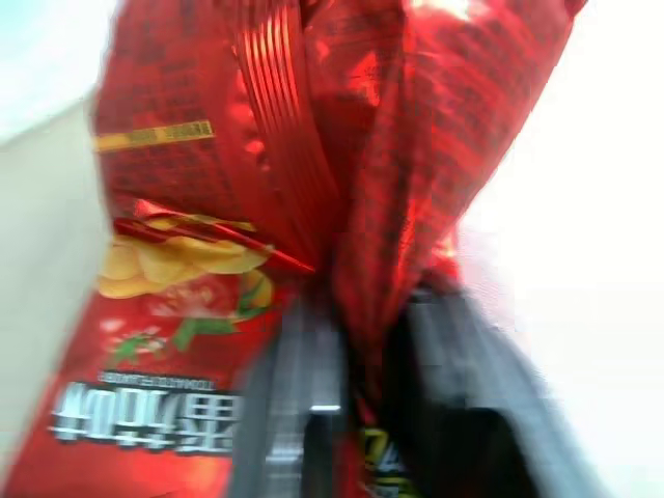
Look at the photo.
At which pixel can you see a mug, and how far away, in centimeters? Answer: No mug in view
Calculate the distance from the surface at x=165, y=383 to the glossy red snack packet at pixel x=312, y=208. A rough figure will do. Answer: Around 5 cm
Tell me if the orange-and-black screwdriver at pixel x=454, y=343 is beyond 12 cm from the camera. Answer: No orange-and-black screwdriver visible
What's the distance from my viewpoint to the surface at x=322, y=194? A rough figure will do. Answer: Around 8 cm
